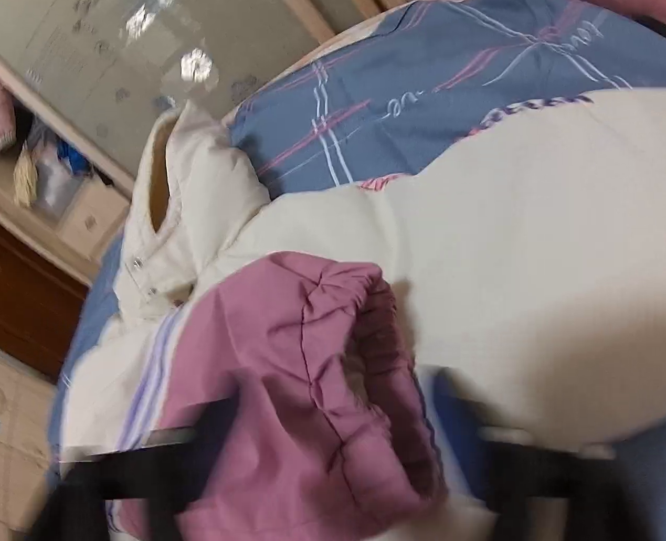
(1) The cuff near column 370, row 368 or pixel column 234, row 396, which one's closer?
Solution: Pixel column 234, row 396 is closer to the camera.
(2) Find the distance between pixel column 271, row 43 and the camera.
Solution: I'd estimate 72.5 cm.
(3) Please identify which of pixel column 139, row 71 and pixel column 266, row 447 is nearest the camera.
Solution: Pixel column 266, row 447 is closer to the camera.
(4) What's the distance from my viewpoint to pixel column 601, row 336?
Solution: About 8.1 cm.
